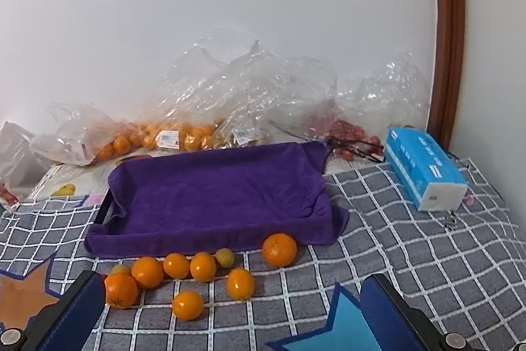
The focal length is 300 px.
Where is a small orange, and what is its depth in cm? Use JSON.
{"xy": [280, 248], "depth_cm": 34.7}
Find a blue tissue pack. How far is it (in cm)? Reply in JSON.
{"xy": [429, 175], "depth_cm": 36.5}
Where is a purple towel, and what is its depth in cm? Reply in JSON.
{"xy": [228, 197], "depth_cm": 47.1}
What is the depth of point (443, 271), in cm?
29.8
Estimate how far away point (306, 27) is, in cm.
56.1
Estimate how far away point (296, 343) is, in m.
0.267
